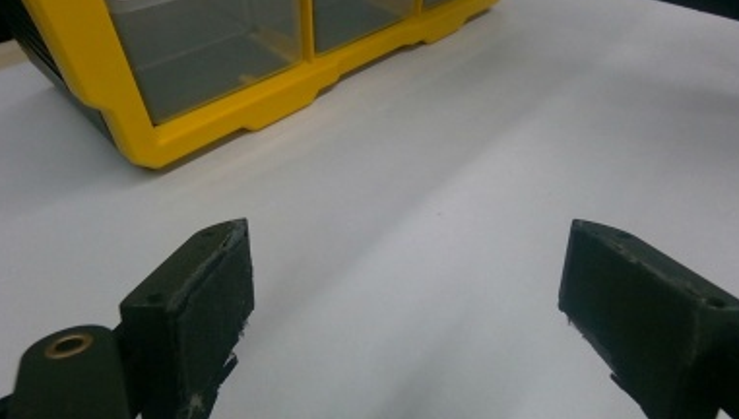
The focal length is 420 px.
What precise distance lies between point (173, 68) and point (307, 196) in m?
0.10

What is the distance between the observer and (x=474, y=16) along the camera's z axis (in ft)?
1.42

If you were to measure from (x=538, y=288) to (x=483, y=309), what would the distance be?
3.4cm

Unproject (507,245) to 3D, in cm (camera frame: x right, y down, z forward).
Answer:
(7.7, 2.0, 23.5)

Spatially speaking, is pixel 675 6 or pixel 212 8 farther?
pixel 675 6

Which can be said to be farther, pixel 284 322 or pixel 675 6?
pixel 675 6

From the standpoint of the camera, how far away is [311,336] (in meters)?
0.19

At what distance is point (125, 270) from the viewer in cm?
20.9

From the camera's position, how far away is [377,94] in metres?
0.33

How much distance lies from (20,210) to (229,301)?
22.4cm

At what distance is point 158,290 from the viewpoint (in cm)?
6.7

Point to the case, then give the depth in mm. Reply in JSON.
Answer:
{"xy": [202, 101], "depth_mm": 256}

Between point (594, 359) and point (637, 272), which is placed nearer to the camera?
point (637, 272)

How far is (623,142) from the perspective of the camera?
0.31 meters

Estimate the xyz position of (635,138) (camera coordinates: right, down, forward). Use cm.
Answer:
(19.7, -5.2, 31.0)

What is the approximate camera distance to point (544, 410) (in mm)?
176

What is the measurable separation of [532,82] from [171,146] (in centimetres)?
28.3

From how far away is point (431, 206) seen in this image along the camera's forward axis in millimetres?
252
